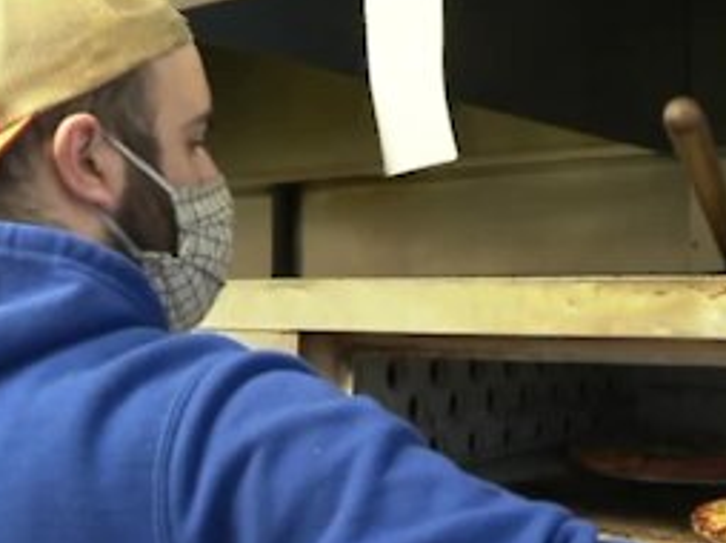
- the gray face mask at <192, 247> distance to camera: 1.5 m
